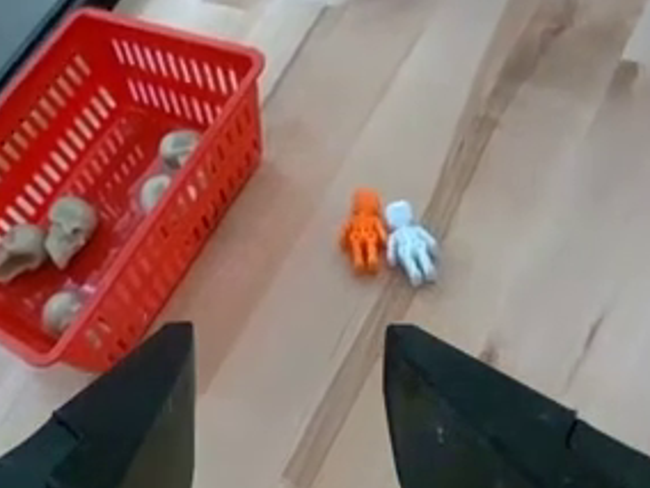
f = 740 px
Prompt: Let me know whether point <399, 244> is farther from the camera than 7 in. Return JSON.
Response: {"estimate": true}

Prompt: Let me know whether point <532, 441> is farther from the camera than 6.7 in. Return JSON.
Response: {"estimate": false}

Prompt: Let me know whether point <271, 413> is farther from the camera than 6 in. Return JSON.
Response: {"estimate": true}

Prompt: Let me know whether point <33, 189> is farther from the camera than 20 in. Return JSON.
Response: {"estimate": false}

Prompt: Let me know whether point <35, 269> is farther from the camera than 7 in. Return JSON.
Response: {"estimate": true}

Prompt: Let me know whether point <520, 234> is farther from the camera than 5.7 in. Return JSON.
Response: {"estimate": true}

